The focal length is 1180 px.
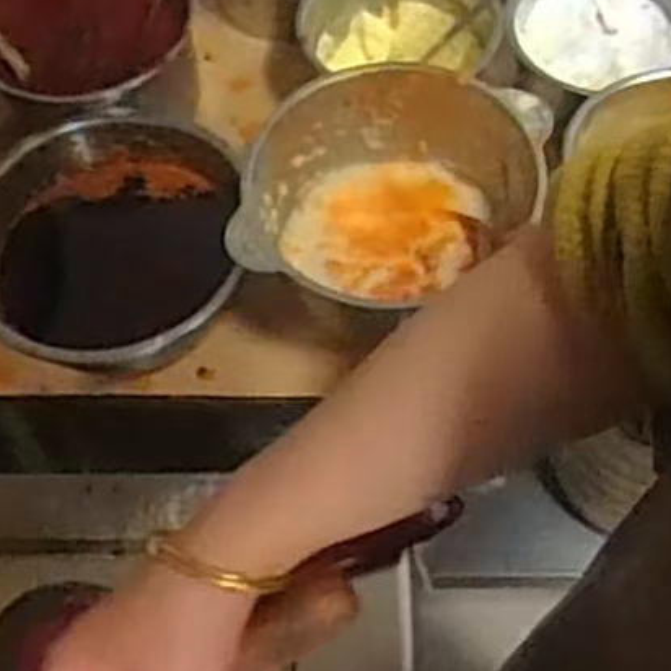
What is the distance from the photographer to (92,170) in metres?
0.783

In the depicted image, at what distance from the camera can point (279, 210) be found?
744mm

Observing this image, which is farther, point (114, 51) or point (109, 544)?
point (114, 51)

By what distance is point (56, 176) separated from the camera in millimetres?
780

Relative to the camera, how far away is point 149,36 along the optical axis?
763 mm

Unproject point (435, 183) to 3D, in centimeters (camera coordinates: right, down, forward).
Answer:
(6.8, -10.3, 79.0)

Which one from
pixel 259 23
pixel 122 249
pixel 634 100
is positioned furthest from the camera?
pixel 259 23

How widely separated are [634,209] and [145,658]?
0.875ft

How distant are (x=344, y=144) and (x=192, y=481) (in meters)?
0.240

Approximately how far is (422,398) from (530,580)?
0.902 metres

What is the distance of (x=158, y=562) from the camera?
0.491 m

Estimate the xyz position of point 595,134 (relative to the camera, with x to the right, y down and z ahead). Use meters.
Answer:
(0.160, -0.124, 0.718)

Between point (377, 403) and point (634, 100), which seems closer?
point (377, 403)

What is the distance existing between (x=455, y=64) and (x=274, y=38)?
0.151 metres

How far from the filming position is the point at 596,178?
0.433 metres

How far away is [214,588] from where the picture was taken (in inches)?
19.25

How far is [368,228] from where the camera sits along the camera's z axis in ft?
2.504

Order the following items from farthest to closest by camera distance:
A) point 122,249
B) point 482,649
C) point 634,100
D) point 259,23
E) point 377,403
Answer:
point 482,649 → point 259,23 → point 122,249 → point 634,100 → point 377,403

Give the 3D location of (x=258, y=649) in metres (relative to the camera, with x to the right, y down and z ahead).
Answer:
(-0.032, 0.130, 0.503)

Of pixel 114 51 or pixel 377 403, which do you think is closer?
pixel 377 403

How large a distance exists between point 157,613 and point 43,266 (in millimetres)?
360

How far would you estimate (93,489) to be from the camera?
762 millimetres

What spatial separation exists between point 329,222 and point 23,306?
0.212m
